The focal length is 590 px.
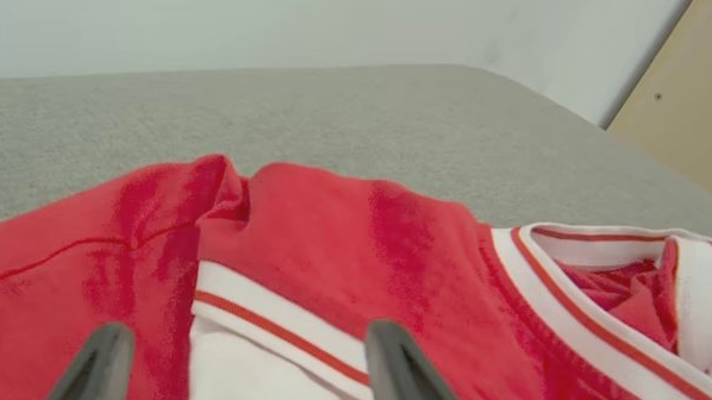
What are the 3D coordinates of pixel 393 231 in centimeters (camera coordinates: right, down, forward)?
(1.2, 1.1, 20.2)

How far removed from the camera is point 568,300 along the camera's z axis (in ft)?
0.657

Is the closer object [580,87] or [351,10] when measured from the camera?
[351,10]

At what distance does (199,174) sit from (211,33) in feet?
1.579

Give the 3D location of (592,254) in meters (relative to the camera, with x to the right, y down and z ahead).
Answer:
(0.093, 0.022, 0.255)

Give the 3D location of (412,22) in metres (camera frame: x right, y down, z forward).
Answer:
(0.077, -0.253, 0.891)

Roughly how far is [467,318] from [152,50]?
526 mm

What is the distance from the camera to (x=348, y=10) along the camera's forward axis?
0.785 m

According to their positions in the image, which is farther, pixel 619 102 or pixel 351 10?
pixel 619 102

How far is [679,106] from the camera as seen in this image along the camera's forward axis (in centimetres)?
142.2

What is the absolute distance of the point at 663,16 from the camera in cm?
143.5

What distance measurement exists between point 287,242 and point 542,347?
85 mm

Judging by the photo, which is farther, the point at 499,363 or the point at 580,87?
the point at 580,87

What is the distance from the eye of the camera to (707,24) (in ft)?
4.453

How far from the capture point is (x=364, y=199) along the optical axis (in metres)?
0.211

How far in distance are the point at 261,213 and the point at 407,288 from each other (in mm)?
52

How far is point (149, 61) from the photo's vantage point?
1.988 feet

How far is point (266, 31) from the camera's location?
0.705 meters

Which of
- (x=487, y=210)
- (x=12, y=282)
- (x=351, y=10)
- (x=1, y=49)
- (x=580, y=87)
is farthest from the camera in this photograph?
(x=580, y=87)

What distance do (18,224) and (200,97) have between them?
0.150 m

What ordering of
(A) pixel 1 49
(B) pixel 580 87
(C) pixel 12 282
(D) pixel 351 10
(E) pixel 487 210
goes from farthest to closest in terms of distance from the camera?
(B) pixel 580 87 → (D) pixel 351 10 → (A) pixel 1 49 → (E) pixel 487 210 → (C) pixel 12 282

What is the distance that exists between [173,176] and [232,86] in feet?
0.467

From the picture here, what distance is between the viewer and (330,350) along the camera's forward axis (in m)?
0.161
